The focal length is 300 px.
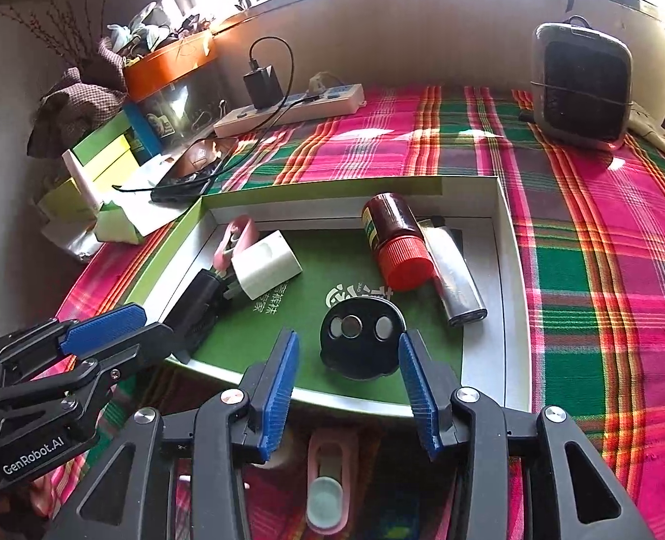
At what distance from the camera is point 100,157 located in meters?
0.413

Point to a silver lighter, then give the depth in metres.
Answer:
(454, 274), 0.157 metres

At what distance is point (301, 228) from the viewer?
233 mm

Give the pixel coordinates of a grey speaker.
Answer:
(582, 84)

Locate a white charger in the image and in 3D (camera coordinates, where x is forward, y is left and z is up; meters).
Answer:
[267,264], at (0.188, 0.041, 0.003)

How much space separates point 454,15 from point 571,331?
0.480 meters

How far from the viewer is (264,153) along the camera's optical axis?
1.178 ft

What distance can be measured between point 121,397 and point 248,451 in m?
0.181

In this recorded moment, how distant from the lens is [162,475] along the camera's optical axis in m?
0.055

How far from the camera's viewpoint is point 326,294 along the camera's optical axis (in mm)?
185

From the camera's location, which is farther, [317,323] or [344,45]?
[344,45]

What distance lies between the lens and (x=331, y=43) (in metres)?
0.438

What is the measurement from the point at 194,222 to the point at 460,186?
0.706 feet

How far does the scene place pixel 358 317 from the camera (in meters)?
0.138

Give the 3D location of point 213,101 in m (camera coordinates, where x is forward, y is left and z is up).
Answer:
(0.575, 0.277, 0.381)

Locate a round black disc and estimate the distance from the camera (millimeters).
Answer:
(362,333), 134 millimeters

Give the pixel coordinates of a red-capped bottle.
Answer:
(395, 239)

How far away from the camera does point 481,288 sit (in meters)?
0.158

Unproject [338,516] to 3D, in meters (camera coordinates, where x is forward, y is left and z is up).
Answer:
(0.089, -0.001, -0.096)

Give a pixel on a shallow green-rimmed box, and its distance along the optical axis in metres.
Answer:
(508, 276), 0.142 metres

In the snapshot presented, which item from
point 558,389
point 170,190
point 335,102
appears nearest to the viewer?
point 558,389

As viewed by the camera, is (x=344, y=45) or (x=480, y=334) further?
(x=344, y=45)

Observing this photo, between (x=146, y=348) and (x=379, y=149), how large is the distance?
0.889 feet
